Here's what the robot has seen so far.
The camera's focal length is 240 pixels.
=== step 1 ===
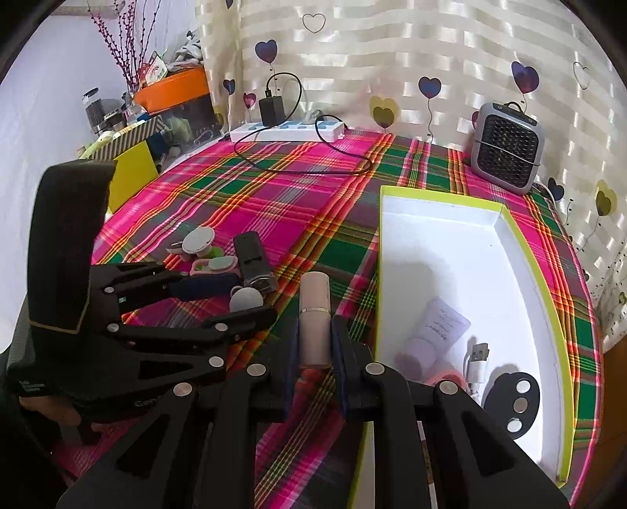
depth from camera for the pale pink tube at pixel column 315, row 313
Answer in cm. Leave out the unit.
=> 11.8
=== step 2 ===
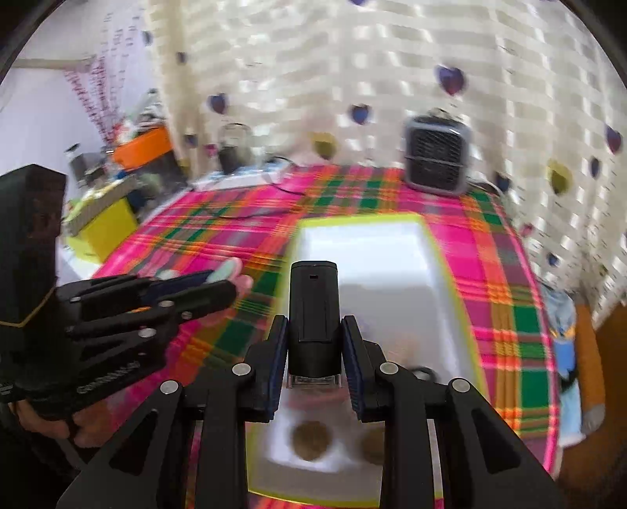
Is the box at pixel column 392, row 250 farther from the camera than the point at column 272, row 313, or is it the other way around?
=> box at pixel column 392, row 250
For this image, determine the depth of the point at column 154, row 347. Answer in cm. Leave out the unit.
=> 8.3
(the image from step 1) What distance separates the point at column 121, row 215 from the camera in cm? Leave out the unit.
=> 33.5
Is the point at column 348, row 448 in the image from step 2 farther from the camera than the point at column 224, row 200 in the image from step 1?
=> no
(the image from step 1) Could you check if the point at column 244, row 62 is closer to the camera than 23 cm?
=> no
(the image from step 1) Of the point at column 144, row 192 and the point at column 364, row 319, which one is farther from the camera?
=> point at column 144, row 192
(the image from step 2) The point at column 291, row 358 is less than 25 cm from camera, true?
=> yes
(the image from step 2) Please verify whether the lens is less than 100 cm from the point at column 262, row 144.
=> yes
